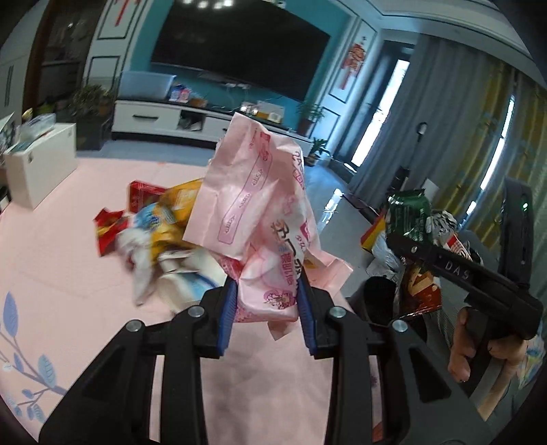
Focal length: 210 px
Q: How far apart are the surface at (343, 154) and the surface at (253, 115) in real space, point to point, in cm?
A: 158.1 centimetres
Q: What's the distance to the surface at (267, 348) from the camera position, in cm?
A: 23.5 centimetres
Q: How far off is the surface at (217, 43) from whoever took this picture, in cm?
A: 142.0 centimetres
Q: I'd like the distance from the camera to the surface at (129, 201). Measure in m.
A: 0.324 metres
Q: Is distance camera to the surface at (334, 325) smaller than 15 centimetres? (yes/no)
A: yes
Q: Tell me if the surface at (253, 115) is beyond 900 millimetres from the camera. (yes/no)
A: yes
